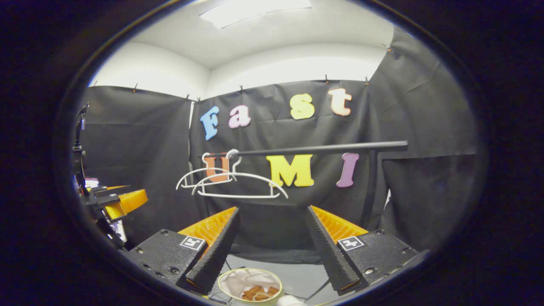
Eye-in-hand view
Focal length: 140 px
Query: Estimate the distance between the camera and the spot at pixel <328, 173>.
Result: Depth: 86.4 centimetres.
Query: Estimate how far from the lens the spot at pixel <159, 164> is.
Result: That's 89.3 centimetres.
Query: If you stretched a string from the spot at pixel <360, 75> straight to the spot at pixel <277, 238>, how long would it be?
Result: Looks like 184.8 centimetres.
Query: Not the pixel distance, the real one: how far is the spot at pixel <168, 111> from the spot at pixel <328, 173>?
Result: approx 152.4 centimetres
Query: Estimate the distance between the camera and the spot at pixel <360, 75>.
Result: About 86.6 centimetres from the camera.
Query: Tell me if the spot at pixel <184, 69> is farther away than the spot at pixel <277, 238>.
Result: Yes.
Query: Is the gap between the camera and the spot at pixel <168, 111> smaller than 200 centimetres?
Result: Yes.
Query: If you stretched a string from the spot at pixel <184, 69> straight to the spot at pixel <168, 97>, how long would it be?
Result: I'd say 115.8 centimetres.
